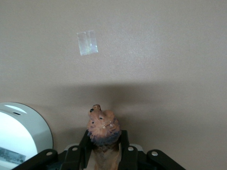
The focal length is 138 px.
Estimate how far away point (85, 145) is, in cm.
12.7
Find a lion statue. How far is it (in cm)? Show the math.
Pixel: (103, 129)
Opposite edges: (90, 137), (119, 136)
Apparent size = sqrt((119 - 90)^2 + (137 - 136)^2) = 29 px
Actual size ≈ 2.8 cm
Distance from the camera = focal length * actual size / apparent size = 138 * 2.8 / 29 = 13.3 cm
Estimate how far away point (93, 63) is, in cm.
18.1
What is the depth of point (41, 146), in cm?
16.9
